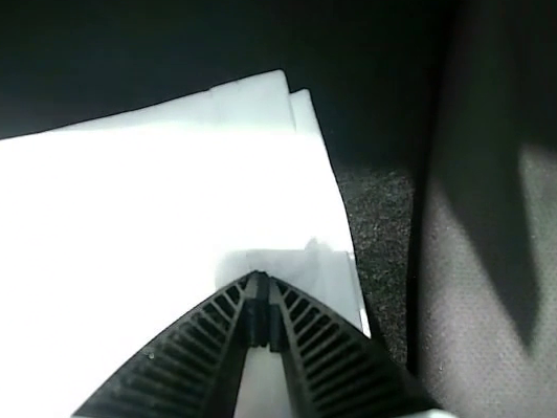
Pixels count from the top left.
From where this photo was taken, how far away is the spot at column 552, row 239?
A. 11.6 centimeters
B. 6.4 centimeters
A
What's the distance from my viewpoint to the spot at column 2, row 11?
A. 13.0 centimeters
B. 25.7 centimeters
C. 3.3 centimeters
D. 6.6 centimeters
A
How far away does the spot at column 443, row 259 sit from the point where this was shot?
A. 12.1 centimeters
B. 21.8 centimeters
A
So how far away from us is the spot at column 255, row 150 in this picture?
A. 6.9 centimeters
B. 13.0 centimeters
B
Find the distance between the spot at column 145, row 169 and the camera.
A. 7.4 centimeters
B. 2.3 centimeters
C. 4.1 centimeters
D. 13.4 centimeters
D
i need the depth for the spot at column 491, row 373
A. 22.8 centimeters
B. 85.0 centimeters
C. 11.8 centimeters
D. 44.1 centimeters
C
